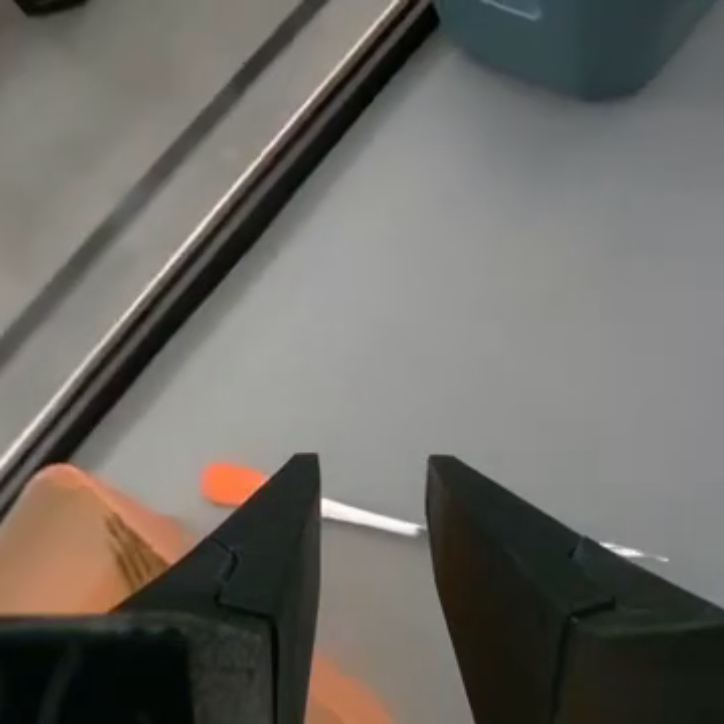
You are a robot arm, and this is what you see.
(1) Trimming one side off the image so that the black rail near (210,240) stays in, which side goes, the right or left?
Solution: Right
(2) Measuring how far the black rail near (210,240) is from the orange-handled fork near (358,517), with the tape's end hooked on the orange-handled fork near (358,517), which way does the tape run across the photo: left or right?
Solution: Left
